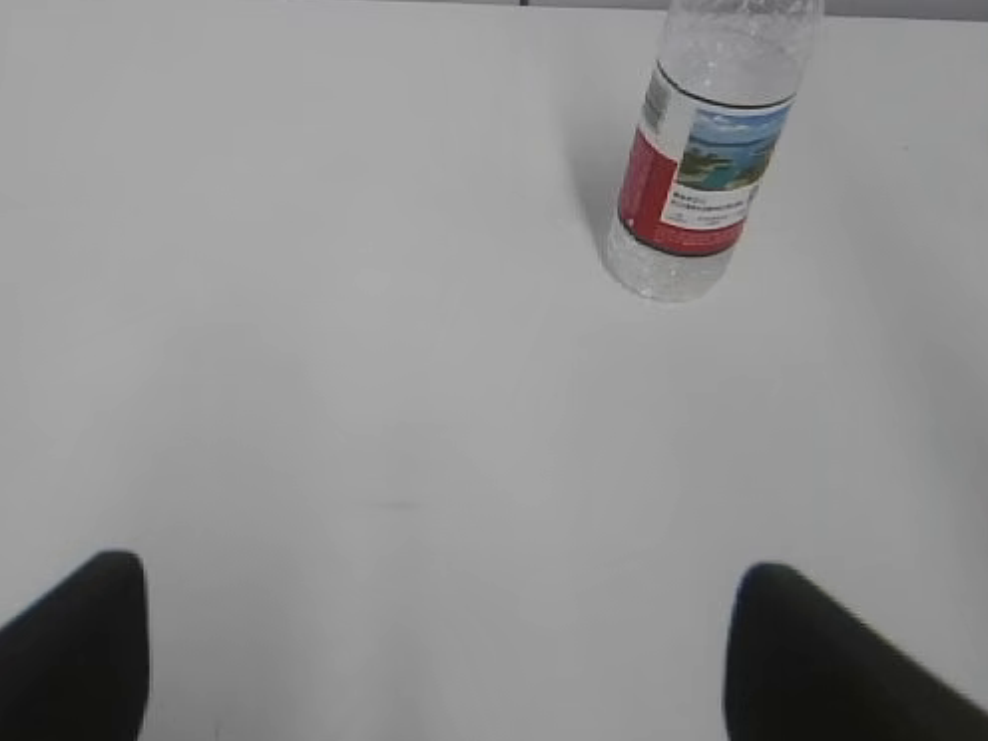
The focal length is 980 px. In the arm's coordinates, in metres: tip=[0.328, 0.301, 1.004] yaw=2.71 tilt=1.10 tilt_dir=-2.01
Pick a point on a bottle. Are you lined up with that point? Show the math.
Bottle: pixel (712, 120)
Where the gripper would land if lowered vertically: below the image
Gap right in the image ~ 0.117 m
Gap up in the image ~ 0.293 m
Image right, in the arm's axes = (cos(yaw), sin(yaw)) = (cos(2.71), sin(2.71)) = (-0.908, 0.418)
Image up, in the arm's axes = (-sin(yaw), cos(yaw)) = (-0.418, -0.908)
Move = gap right * image right + gap up * image up = 0.117 * (-0.908, 0.418) + 0.293 * (-0.418, -0.908) = (-0.229, -0.217) m
Goal = tip + move = (0.328, 0.301) + (-0.229, -0.217) = (0.099, 0.084) m
Distance to move = sqrt((-0.229)**2 + (-0.217)**2) = 0.315 m
Lined up (within 0.02 m)? 0.315 >= 0.02, so no
